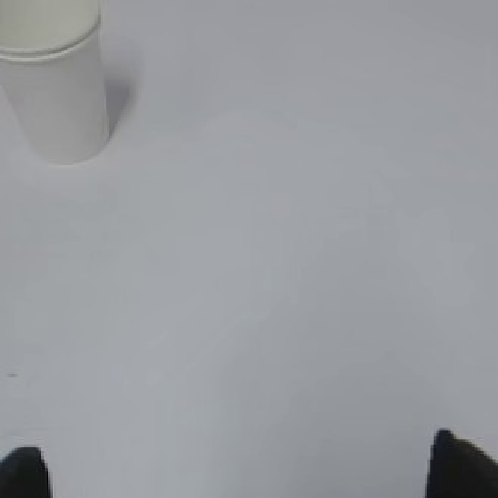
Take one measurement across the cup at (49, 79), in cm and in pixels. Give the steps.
True size ≈ 6.1 cm
Opposite edges: (1, 85), (105, 73)
Apparent size = √((105 - 1)² + (85 - 73)²) = 105 px
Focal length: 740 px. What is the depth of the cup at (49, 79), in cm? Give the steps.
Depth = focal length × true size / apparent size = 740 × 6.1 / 105 = 43.0 cm
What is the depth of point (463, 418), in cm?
36.3
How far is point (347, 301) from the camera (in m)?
0.41
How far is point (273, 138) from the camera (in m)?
0.50
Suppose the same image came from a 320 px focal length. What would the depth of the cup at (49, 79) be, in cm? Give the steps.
Depth = focal length × true size / apparent size = 320 × 6.1 / 105 = 18.6 cm
